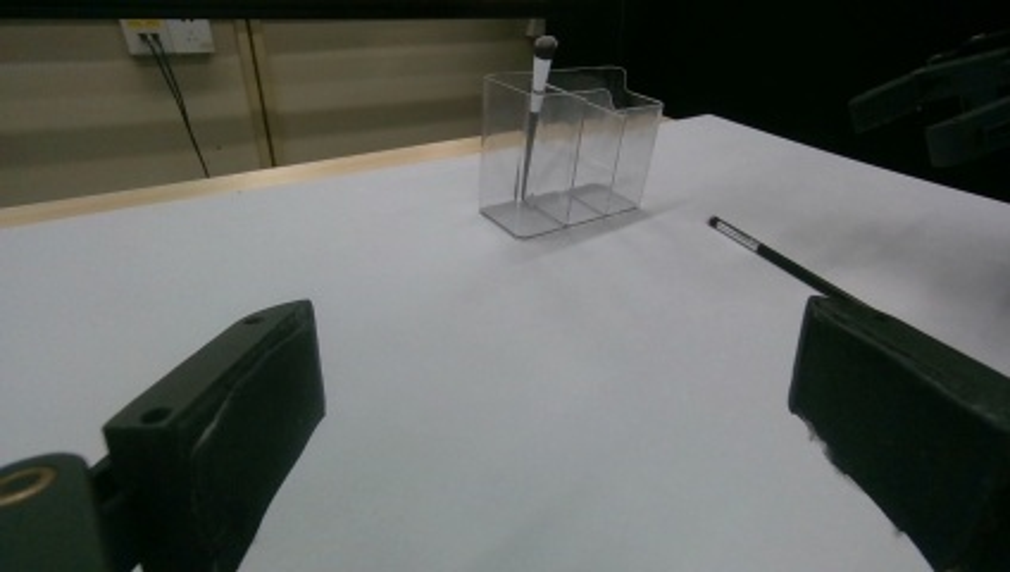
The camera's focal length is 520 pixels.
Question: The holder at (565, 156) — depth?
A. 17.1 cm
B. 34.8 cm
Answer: B

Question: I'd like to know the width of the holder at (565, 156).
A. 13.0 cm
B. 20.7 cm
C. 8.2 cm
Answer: A

